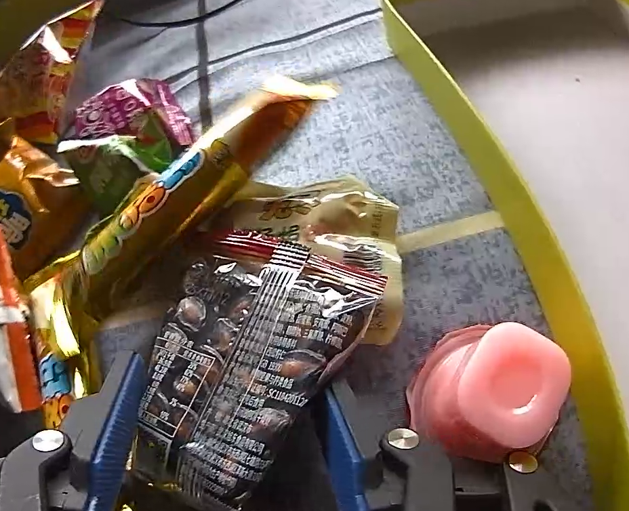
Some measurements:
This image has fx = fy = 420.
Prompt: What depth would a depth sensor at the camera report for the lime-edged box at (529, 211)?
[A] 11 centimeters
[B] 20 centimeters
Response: A

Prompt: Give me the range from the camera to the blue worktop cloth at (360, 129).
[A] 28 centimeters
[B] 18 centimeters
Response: B

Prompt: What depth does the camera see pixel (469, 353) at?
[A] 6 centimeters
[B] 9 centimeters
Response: B

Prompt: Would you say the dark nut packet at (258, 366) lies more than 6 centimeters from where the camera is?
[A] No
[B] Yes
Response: B

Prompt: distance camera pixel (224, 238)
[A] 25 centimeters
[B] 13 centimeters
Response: B

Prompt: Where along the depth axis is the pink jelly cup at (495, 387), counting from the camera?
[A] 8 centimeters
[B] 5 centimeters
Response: A

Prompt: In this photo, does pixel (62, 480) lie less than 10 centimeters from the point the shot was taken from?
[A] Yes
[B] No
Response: A

